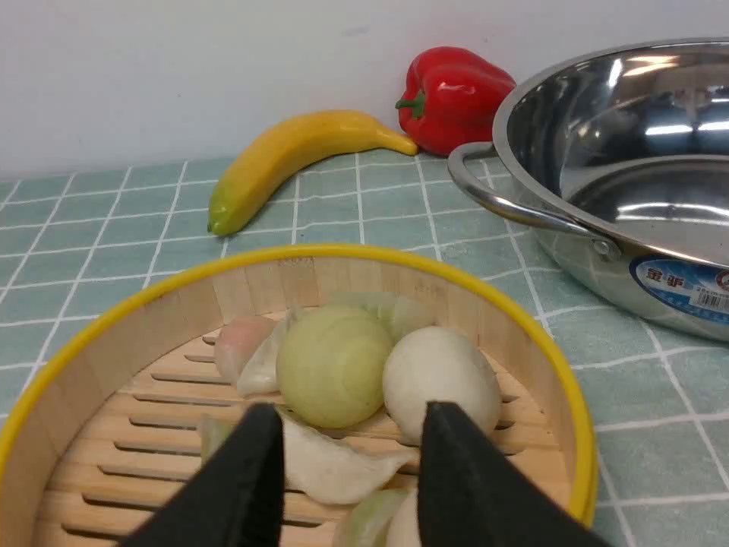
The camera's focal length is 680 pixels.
Between the surface at 550,134 and the surface at 478,33, how far is it?
=> Around 124 millimetres
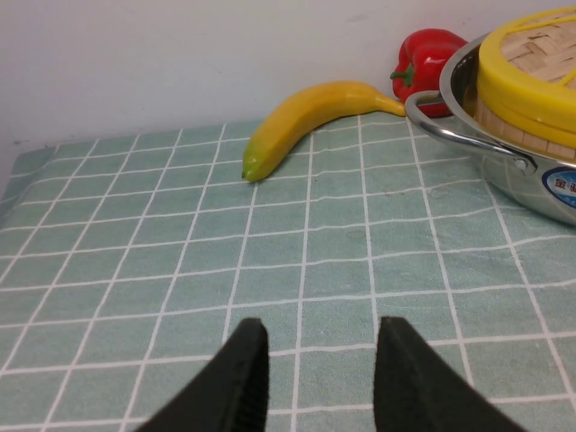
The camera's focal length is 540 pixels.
Between the surface at 15,122 and the surface at 193,223, how far is it?
=> Around 290 millimetres
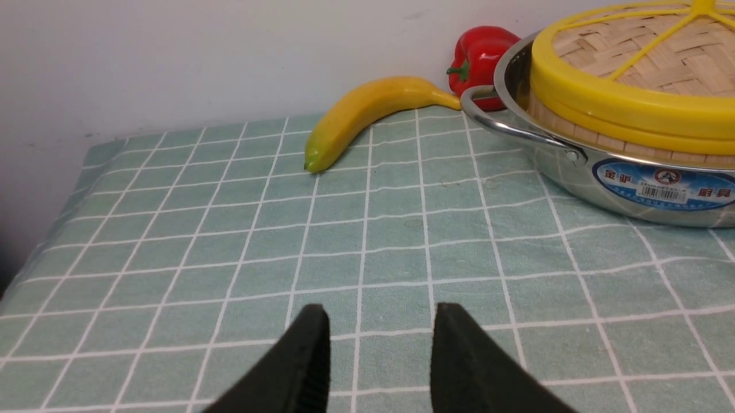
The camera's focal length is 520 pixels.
Between the surface at 689,351 and the surface at 56,365, how far is it?
=> Around 371 millimetres
